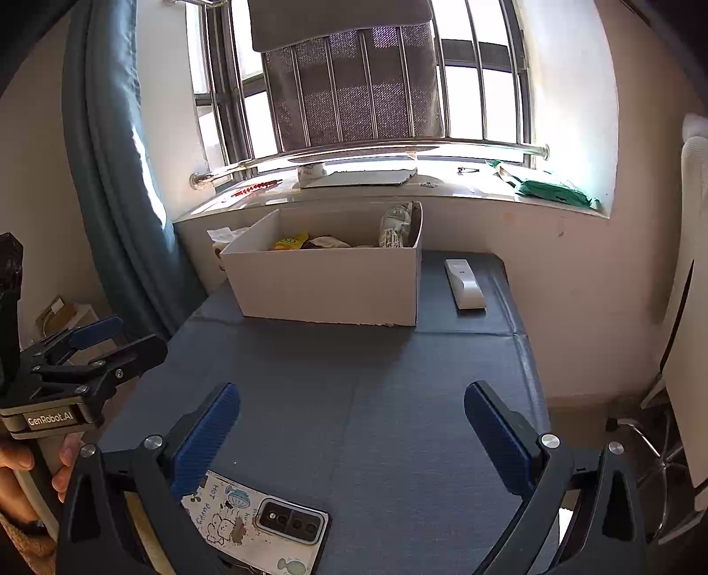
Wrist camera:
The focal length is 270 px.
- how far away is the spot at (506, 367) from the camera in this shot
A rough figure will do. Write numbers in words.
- Twenty-nine centimetres.
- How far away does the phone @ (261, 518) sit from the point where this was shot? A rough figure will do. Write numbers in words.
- Eighteen centimetres.
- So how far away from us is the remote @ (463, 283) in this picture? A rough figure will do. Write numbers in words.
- Thirty-nine centimetres.
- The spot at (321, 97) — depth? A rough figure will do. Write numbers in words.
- Seventy-six centimetres.
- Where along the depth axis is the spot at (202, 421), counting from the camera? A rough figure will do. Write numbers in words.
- Eight centimetres.
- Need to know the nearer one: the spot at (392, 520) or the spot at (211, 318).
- The spot at (392, 520).
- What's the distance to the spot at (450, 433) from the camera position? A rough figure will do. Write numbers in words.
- Twenty-four centimetres.
